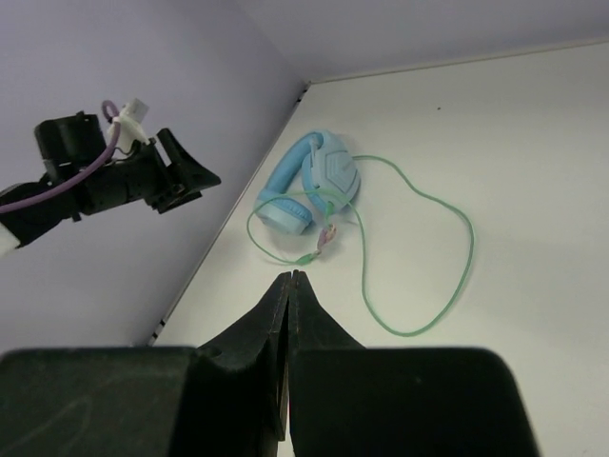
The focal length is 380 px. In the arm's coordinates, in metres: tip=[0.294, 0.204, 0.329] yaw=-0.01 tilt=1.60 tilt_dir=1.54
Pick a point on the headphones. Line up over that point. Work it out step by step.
Headphones: at (320, 154)
Where the gripper would land: (503, 433)
Gap right in the image ≈ -0.104 m
Gap up in the image ≈ 0.363 m
Image right, in the arm's axes = (cos(yaw), sin(yaw)) = (cos(-0.01), sin(-0.01)) = (1.000, -0.010)
Image up, in the arm's axes = (-sin(yaw), cos(yaw)) = (0.010, 1.000)
Move = gap right × image right + gap up × image up = -0.104 × (1.000, -0.010) + 0.363 × (0.010, 1.000) = (-0.100, 0.364) m
New position = tip + move = (0.294, 0.204) + (-0.100, 0.364) = (0.194, 0.568) m
Distance to move = √((-0.100)² + 0.364²) = 0.377 m
Lined up before the move (within 0.02 m)? 0.377 ≥ 0.02, so no
